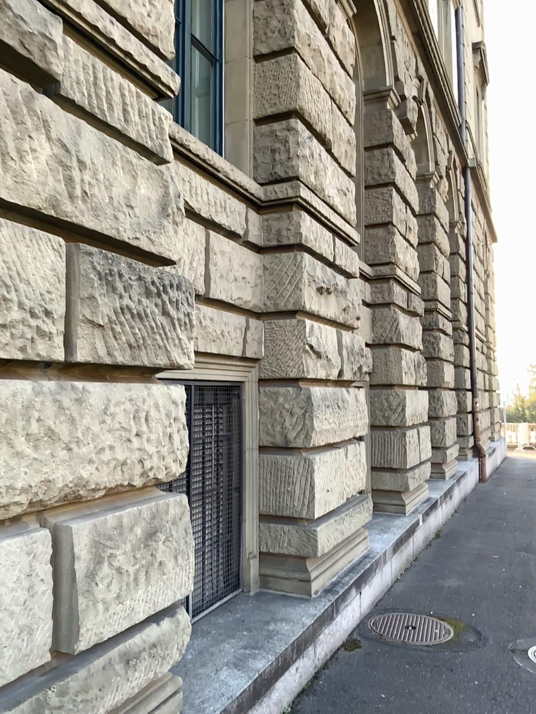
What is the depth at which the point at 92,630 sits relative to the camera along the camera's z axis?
83.2 inches

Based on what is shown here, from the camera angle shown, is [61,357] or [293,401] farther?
[293,401]

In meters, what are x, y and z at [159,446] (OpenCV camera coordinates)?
(-0.47, 0.42, 2.57)

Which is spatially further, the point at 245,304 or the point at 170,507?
the point at 245,304

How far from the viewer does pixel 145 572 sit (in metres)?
2.40

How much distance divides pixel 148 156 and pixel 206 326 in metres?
1.32

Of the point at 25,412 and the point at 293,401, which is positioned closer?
the point at 25,412

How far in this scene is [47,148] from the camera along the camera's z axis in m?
2.06

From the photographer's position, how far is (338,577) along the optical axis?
467 cm

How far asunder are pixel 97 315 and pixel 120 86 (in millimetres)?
1085

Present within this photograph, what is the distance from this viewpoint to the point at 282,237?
14.9ft

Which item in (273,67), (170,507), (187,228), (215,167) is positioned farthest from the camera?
(273,67)

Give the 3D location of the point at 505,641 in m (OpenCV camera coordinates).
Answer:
(1.69, 2.08, 4.22)

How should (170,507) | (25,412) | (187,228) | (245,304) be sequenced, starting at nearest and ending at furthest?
(25,412) → (170,507) → (187,228) → (245,304)

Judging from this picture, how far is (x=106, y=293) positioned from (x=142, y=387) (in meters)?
0.46

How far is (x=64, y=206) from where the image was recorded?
2.11 m

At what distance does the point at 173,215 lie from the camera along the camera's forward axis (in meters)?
2.88

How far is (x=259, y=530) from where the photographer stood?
436cm

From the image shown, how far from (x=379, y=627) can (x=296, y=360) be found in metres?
2.08

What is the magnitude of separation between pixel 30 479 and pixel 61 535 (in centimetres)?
26

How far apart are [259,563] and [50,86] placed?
344 cm

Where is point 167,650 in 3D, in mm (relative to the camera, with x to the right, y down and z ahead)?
(-420, 1271, 2508)

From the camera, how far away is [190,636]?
11.1 ft
